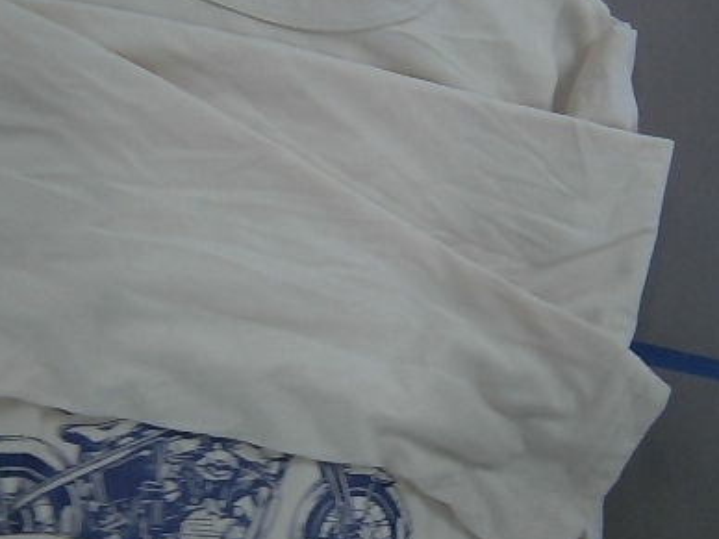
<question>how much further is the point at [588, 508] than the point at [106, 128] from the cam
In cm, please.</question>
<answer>Roughly 6.8 cm</answer>
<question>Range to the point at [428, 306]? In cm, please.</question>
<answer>Roughly 34.2 cm</answer>
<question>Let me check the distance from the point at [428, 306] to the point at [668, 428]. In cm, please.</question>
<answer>Roughly 14.7 cm</answer>
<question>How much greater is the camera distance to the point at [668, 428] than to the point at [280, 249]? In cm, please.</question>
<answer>Roughly 9.0 cm</answer>
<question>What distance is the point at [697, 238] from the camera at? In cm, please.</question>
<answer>Roughly 42.6 cm</answer>
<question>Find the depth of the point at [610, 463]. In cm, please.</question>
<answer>Roughly 35.1 cm</answer>
